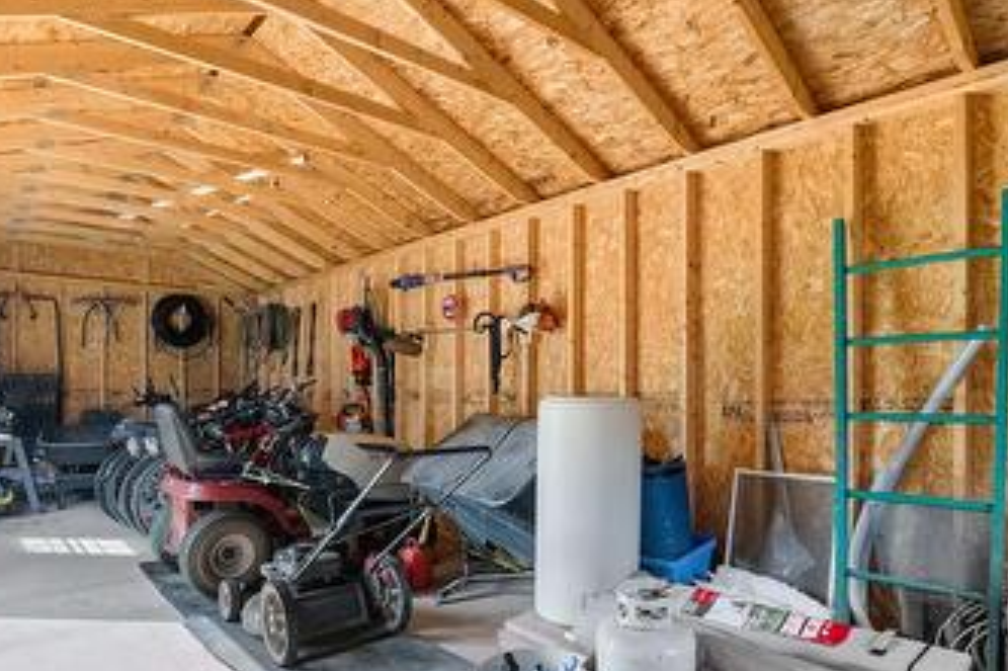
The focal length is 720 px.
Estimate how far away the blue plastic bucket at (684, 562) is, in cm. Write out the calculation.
Edge pixels: (643, 569), (716, 543)
Physical size ≈ 38.3 cm
Apparent size = √((716 - 643)² + (569 - 543)²) = 77 px
Distance from the camera = focal length · physical size / apparent size = 720 · 38.3 / 77 = 358.1 cm
